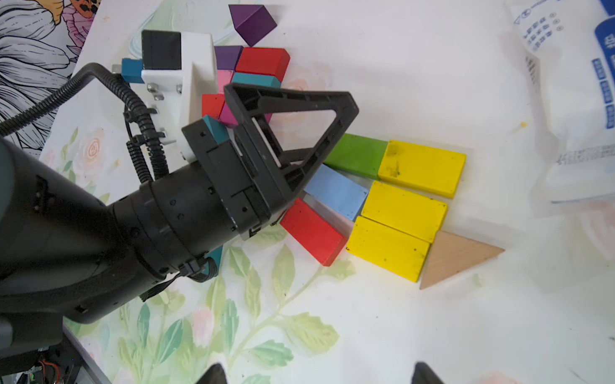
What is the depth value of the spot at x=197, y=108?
Approx. 8.1 inches
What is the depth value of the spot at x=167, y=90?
Approx. 8.1 inches
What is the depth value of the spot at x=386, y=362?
Approx. 8.3 inches
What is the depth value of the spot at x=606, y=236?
Approx. 6.7 inches
